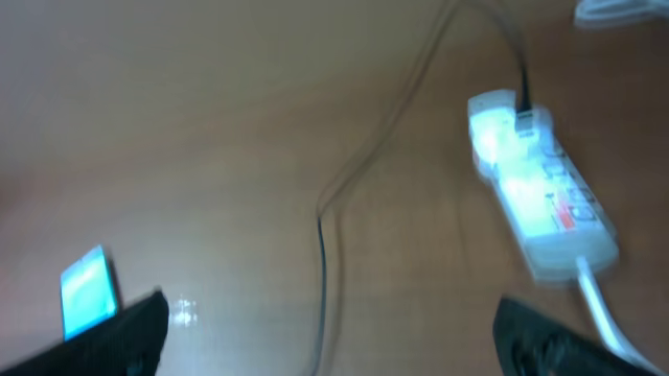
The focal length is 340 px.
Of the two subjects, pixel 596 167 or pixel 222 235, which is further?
pixel 222 235

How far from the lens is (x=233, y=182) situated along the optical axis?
499 millimetres

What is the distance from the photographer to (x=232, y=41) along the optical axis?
535 millimetres

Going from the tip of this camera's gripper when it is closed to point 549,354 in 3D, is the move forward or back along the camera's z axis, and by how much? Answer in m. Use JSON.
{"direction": "back", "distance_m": 0.024}

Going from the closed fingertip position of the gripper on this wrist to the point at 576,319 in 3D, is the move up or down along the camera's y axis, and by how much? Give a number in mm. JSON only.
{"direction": "down", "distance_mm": 69}

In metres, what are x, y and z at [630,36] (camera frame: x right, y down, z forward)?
(0.393, -0.198, 0.441)

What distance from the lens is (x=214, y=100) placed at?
0.620 m

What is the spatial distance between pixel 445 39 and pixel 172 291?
532mm

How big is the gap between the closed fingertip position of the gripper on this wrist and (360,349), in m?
0.234

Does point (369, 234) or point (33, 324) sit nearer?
point (369, 234)

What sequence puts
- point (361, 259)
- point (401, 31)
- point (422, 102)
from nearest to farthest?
point (361, 259) → point (422, 102) → point (401, 31)

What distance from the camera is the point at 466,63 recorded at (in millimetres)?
510

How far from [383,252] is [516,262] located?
0.124 metres

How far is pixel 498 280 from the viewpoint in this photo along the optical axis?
301 mm

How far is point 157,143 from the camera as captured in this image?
0.641 metres

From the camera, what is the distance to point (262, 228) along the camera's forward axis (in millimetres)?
426

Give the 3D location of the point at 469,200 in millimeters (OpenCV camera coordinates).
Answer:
(148, 14, 362)

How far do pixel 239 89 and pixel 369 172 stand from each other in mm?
314

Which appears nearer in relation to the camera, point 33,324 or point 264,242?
point 264,242

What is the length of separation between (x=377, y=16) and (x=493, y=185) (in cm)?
31.0

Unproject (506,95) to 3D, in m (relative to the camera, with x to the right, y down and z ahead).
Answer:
(0.230, -0.120, 0.442)

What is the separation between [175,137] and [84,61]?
0.182 metres

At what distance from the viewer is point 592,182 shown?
0.332 m

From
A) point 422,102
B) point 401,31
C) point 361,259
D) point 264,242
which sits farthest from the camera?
point 401,31

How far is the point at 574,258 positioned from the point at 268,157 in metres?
0.392

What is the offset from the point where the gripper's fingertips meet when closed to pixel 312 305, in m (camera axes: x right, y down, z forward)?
(-0.019, 0.084, 0.245)

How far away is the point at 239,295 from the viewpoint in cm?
37.3
